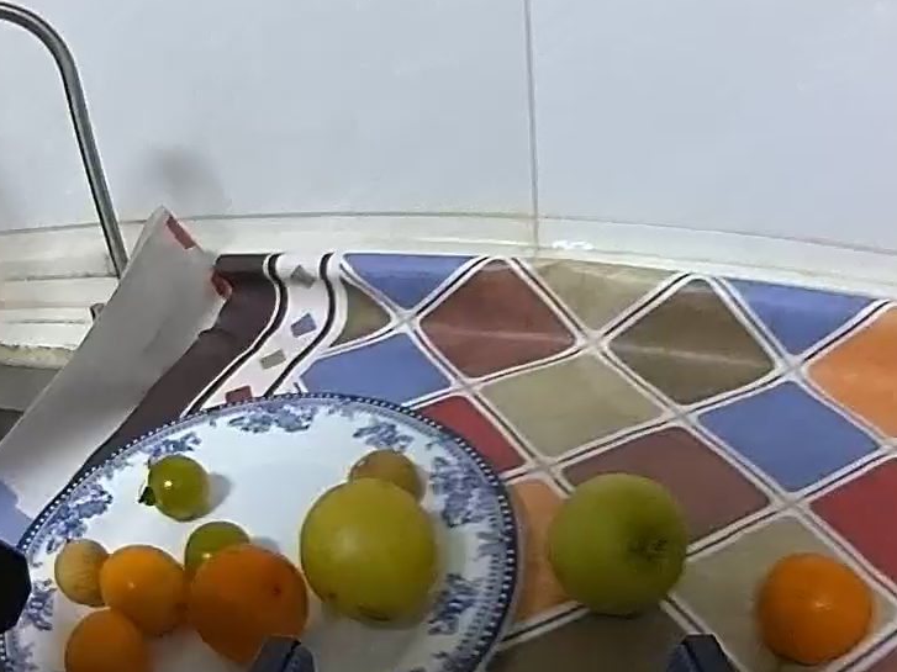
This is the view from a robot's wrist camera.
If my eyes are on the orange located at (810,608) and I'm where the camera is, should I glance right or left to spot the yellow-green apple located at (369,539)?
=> left
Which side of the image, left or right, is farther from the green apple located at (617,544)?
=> left
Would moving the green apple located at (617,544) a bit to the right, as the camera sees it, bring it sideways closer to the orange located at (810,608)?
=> yes
